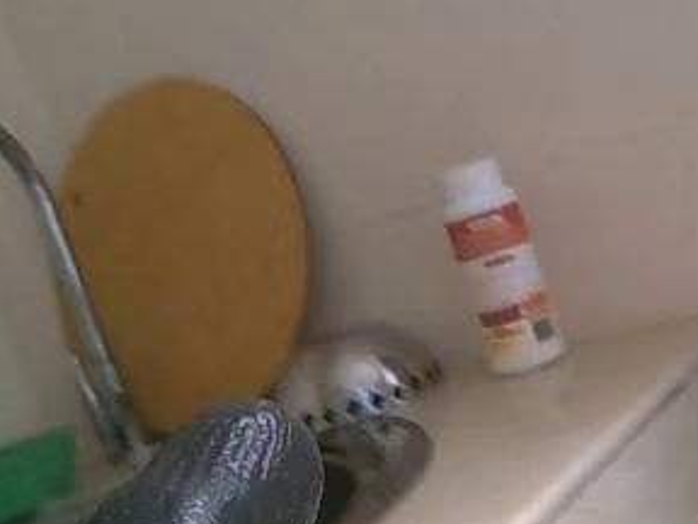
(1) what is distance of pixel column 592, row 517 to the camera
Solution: about 421 millimetres
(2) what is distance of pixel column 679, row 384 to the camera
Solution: about 532 millimetres
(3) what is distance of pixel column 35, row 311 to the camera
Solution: about 939 millimetres
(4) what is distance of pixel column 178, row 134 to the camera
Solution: about 877 millimetres
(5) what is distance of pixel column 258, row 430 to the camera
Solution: about 91 millimetres
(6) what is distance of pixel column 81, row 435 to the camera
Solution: about 939 millimetres
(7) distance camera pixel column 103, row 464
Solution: about 906 millimetres
